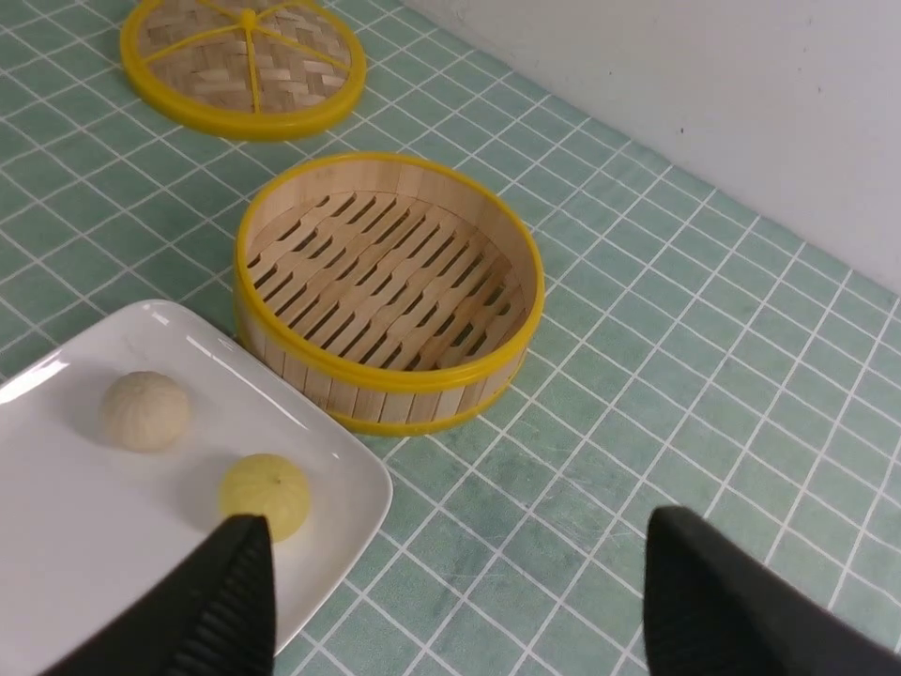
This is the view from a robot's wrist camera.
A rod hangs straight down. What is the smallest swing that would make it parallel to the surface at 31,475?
89 deg

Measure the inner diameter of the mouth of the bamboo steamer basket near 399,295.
21.6 cm

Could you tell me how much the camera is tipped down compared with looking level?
48 deg

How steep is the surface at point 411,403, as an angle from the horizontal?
90 deg

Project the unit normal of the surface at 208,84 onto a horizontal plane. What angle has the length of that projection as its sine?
9 deg

